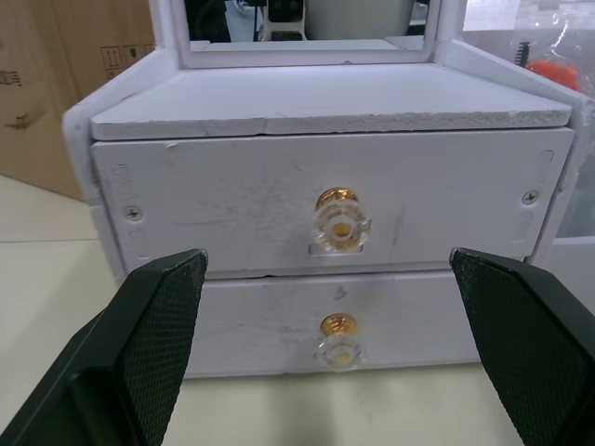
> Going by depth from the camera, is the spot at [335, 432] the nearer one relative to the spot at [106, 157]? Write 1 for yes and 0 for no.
0
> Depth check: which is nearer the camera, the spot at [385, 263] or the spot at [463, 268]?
the spot at [463, 268]
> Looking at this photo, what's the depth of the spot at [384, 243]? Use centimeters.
12.5 cm
